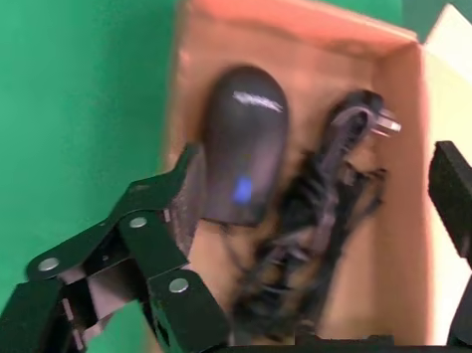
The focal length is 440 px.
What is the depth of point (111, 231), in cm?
10.6
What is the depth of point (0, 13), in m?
0.232
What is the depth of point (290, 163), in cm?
29.6
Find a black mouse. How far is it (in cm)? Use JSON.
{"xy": [245, 139], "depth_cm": 25.1}
